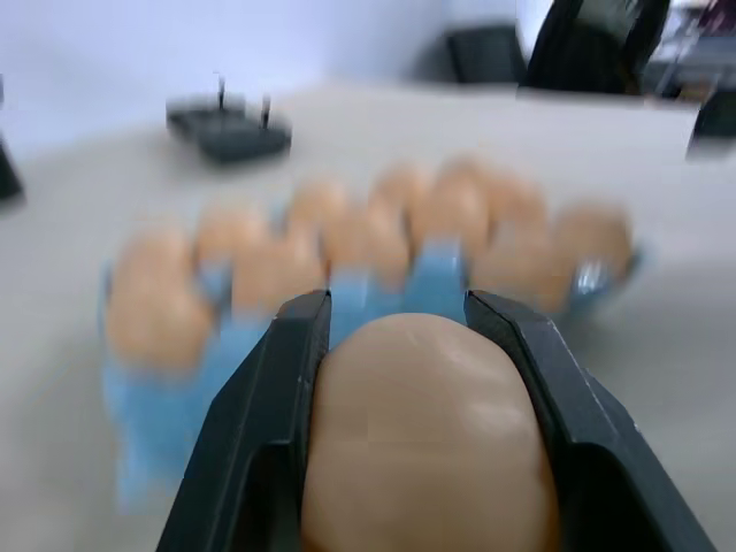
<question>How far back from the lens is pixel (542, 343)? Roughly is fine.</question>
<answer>7cm</answer>
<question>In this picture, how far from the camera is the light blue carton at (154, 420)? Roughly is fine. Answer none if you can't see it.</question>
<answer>15cm</answer>
